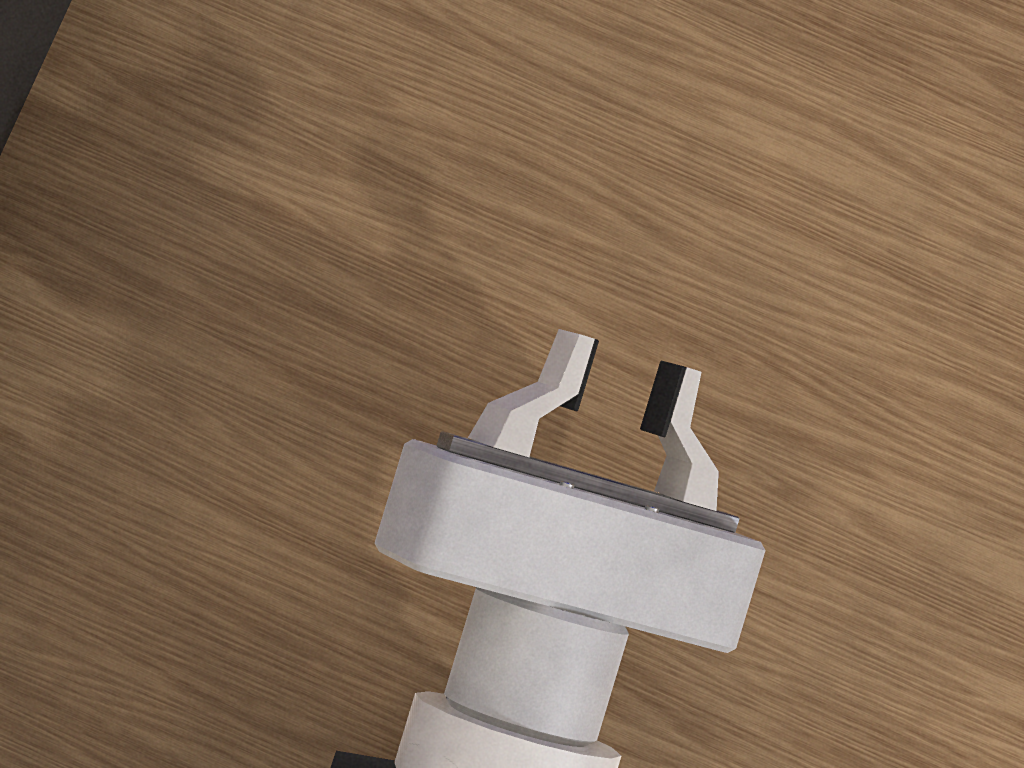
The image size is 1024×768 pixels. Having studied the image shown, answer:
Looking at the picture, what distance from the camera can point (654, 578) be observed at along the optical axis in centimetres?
98.1

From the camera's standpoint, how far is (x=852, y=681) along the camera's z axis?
107.9 cm

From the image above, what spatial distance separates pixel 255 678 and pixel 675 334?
208 mm

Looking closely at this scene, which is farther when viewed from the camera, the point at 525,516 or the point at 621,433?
the point at 621,433

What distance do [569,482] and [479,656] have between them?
0.068m

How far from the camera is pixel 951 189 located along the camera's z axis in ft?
3.585

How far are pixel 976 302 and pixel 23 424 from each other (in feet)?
1.215

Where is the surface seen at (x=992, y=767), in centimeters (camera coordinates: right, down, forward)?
(18.3, 14.6, 107.7)

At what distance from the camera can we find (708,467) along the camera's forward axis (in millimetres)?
999

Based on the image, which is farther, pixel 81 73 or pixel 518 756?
pixel 81 73

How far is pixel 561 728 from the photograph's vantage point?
3.181ft

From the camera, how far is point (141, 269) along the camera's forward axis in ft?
3.577

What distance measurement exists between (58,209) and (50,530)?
124mm

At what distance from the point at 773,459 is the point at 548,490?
0.152 meters

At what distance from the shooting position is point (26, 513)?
1083mm

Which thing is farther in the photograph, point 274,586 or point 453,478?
point 274,586

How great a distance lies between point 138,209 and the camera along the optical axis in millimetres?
1092

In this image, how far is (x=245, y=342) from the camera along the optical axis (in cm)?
108.8

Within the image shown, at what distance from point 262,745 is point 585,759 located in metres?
0.164

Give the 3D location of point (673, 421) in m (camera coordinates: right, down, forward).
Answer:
(0.057, 0.013, 0.993)

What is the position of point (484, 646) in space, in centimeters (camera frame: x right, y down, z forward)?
(-0.9, 9.1, 97.4)
